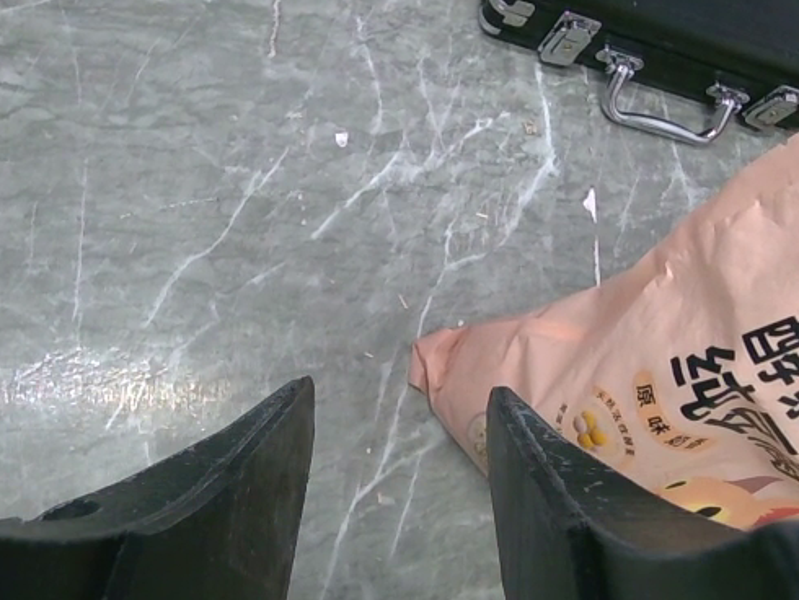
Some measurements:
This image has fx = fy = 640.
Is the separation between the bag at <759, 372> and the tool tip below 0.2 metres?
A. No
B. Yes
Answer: B.
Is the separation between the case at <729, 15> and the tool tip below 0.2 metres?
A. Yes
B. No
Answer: B.
